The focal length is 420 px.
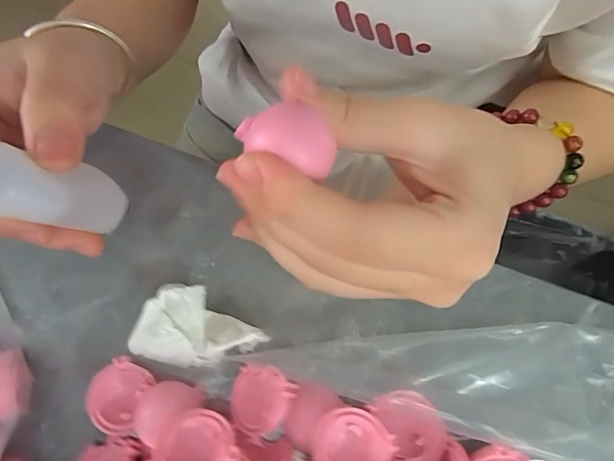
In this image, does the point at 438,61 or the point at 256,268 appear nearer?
the point at 256,268

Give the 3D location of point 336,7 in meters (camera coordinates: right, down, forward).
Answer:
(0.016, -0.128, 0.242)

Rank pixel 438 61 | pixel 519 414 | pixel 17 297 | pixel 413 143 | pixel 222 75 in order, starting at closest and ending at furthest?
pixel 413 143 → pixel 519 414 → pixel 17 297 → pixel 438 61 → pixel 222 75

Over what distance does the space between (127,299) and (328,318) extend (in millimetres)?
105

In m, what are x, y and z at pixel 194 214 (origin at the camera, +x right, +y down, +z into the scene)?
(-0.063, -0.009, 0.226)

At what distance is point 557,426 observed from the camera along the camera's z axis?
17.4cm

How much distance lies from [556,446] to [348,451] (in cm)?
7.9

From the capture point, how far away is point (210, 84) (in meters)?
0.420

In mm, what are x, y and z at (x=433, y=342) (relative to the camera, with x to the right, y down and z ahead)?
(59, 53, 204)

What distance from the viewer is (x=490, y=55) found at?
9.71 inches

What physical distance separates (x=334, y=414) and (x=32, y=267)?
173 mm

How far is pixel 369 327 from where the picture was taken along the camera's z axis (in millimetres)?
209

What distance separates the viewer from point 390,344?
0.205m

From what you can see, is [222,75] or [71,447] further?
[222,75]

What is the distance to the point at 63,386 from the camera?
0.628 feet

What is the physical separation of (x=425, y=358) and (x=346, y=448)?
5.6 centimetres

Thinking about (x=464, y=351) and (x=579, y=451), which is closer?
(x=579, y=451)

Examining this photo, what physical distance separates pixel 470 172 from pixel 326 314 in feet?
0.330

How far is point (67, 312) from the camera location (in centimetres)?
20.5

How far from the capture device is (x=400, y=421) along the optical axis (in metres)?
0.185

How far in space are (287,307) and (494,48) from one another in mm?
180

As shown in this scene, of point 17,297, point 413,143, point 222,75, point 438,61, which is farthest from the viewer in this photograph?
point 222,75

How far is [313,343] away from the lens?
205 mm
